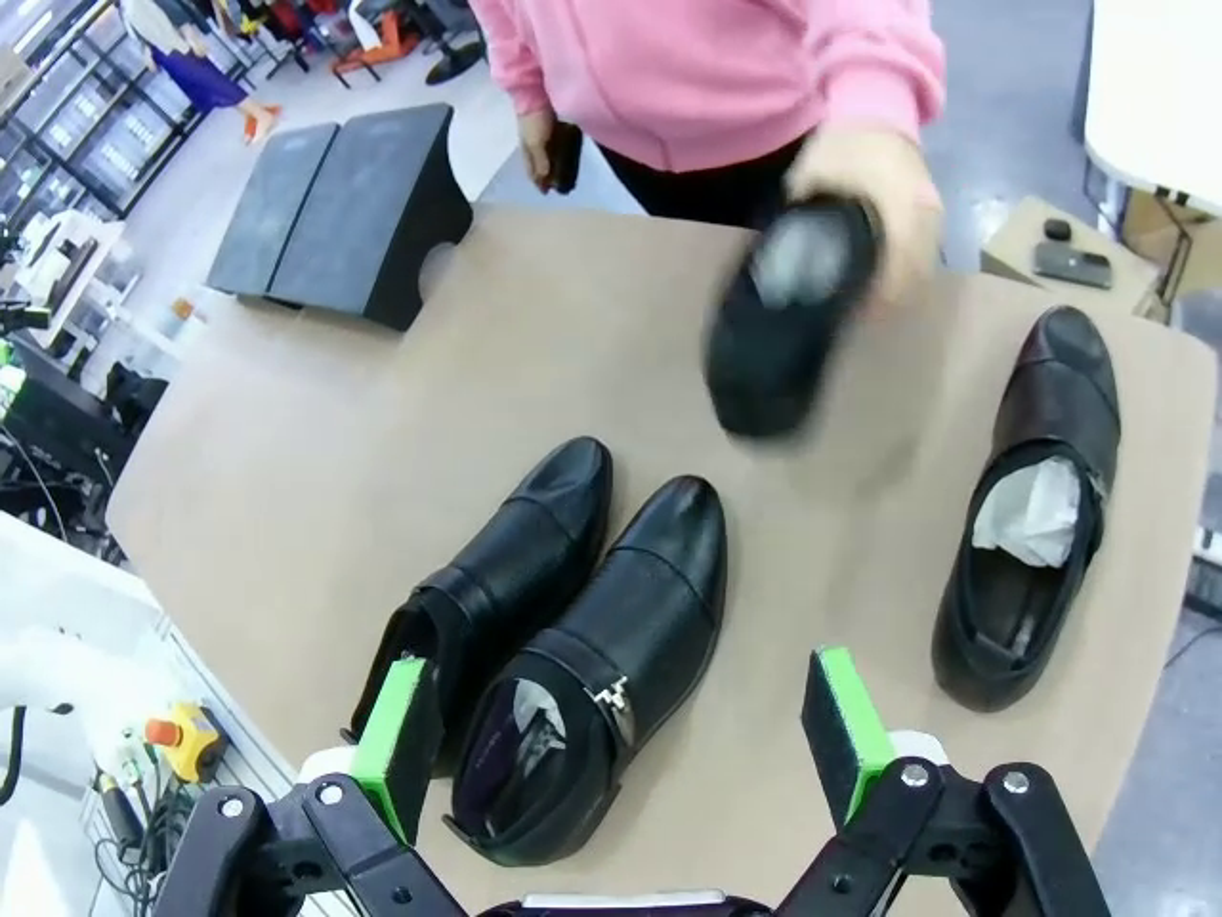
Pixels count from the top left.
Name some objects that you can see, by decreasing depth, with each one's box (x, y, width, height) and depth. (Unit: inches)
1. orange chair: [332, 11, 88, 64]; 125.2 in
2. white table: [31, 218, 93, 130]; 91.6 in
3. cardboard box: [980, 197, 179, 122]; 46.4 in
4. white table: [107, 206, 1109, 703]; 26.7 in
5. white tissue paper: [514, 680, 53, 96]; 14.5 in
6. white tissue paper: [972, 458, 109, 109]; 12.5 in

